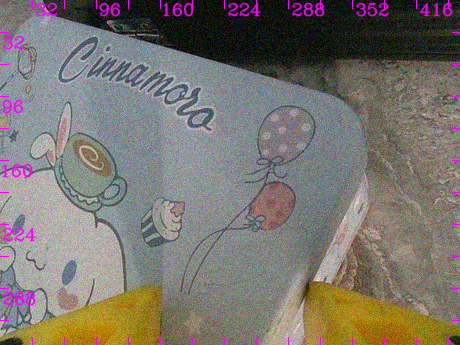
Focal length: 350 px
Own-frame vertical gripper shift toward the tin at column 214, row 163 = Up.
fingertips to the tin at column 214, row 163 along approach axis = 2.1 centimetres.
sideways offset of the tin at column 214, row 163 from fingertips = Left 0.6 centimetres.
